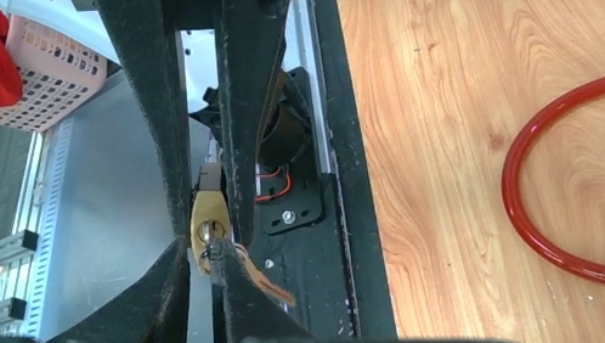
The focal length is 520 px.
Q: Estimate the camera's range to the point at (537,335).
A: 0.396 m
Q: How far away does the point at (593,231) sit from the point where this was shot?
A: 0.408 m
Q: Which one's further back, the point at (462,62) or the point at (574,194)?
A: the point at (462,62)
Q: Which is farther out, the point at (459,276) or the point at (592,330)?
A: the point at (459,276)
